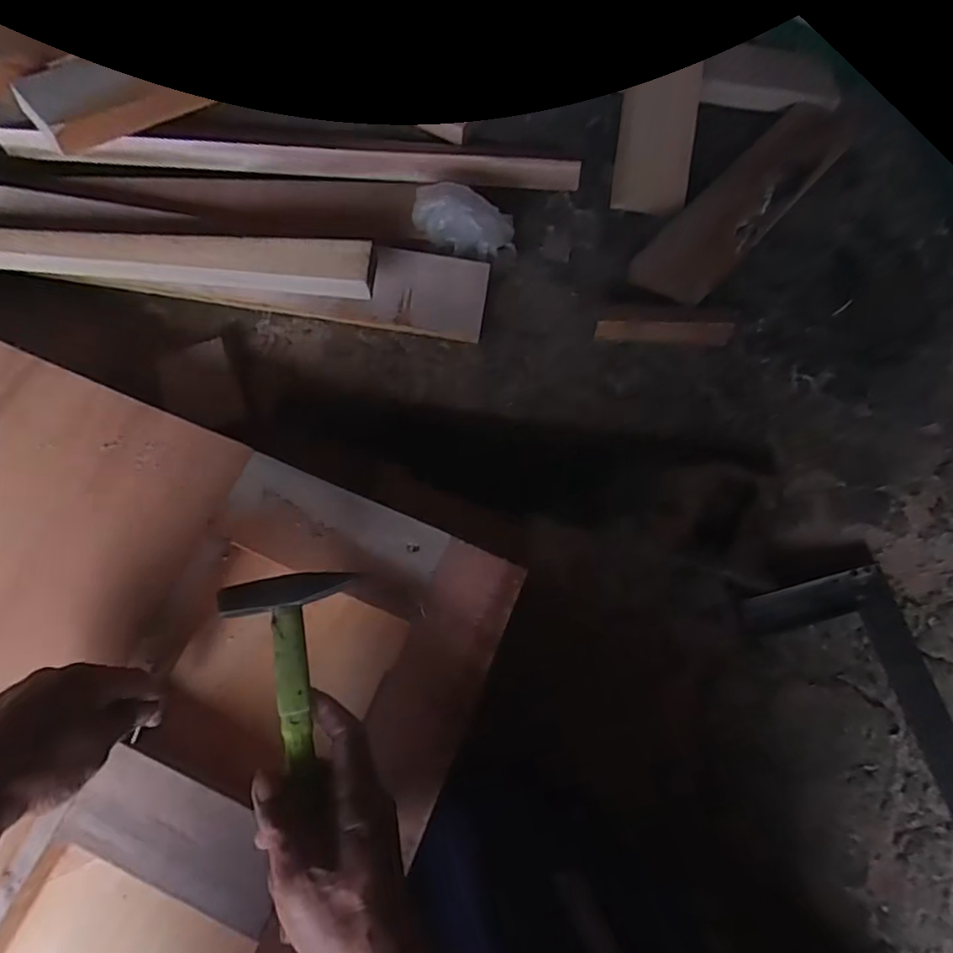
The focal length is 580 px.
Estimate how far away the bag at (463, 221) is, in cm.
60.5
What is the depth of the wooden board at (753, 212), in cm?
67.8
